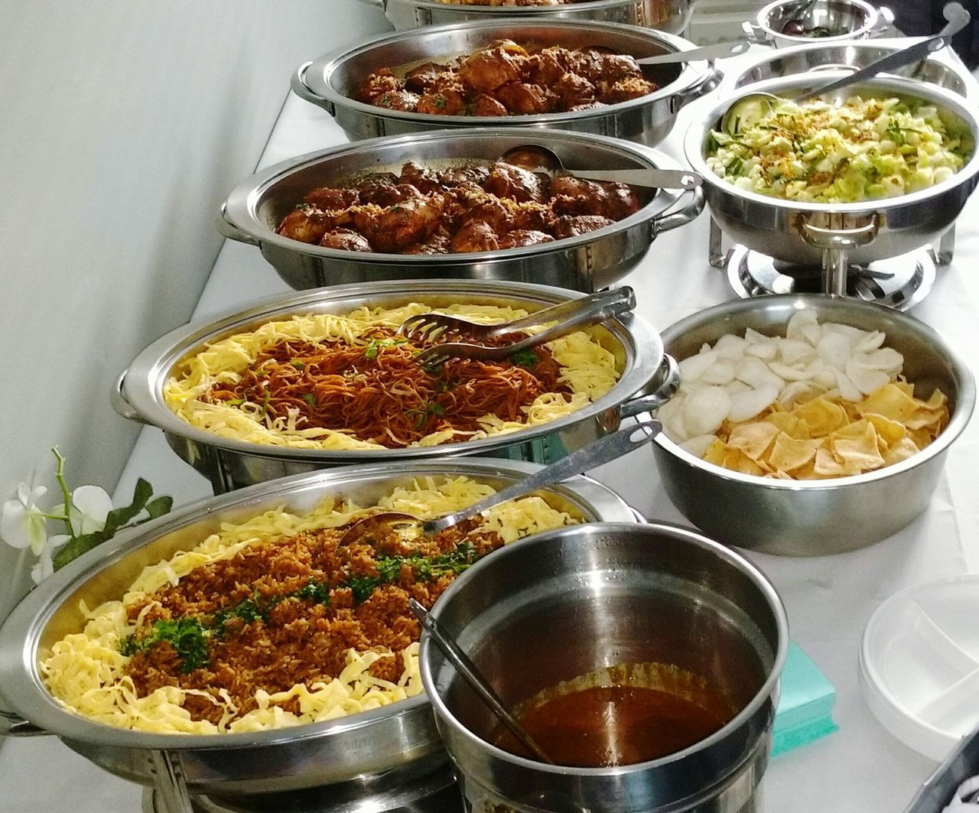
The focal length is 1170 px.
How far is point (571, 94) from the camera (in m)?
2.385
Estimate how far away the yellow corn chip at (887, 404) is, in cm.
146.5
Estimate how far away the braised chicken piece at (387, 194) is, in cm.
197.3
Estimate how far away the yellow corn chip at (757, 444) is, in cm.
143.7
